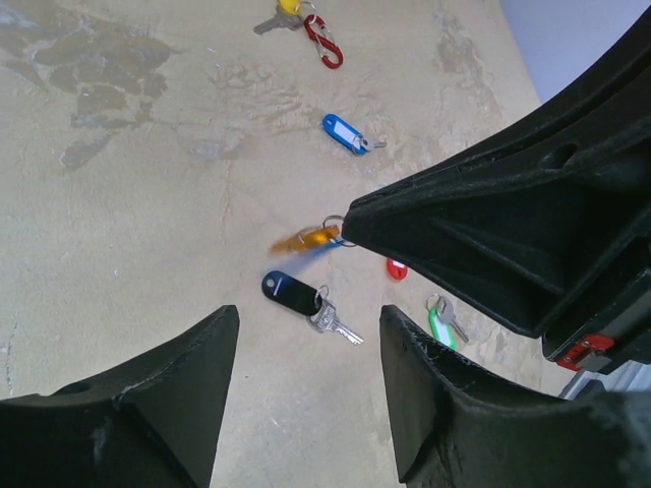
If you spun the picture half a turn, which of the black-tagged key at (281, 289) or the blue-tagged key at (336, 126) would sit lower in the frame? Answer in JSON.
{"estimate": "the blue-tagged key"}
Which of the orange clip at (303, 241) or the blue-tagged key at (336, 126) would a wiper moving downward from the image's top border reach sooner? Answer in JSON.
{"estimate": "the blue-tagged key"}
